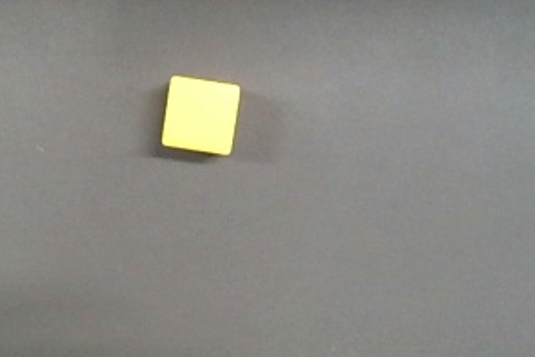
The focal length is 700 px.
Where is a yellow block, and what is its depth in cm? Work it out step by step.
Position in the image: (202, 107)
Edges: (165, 110), (235, 121)
Size in pixels = sqrt((235 - 165)**2 + (121 - 110)**2) = 71 px
Actual size ~ 5.0 cm
Depth = focal length * actual size / size in pixels = 700 * 5.0 / 71 = 49.3 cm
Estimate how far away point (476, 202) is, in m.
0.545
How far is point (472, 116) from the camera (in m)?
0.538
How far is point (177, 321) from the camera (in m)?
0.565
